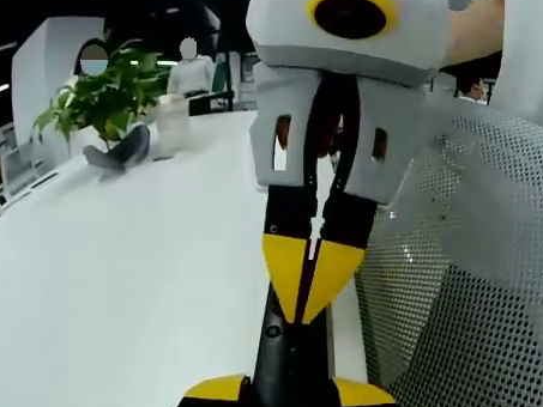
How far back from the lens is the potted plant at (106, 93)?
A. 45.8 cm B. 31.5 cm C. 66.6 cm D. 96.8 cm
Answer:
A
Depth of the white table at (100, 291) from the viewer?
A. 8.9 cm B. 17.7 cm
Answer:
B
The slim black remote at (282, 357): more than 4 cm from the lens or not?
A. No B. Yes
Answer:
B
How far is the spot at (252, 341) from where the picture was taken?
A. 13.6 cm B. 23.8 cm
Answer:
A
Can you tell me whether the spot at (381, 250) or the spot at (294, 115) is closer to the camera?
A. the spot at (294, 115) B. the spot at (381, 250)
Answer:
A
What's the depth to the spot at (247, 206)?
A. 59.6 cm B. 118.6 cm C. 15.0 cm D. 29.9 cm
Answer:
D
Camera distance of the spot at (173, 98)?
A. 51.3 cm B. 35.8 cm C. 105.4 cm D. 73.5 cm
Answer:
A
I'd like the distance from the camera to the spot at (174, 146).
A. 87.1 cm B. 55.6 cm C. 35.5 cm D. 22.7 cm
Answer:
B
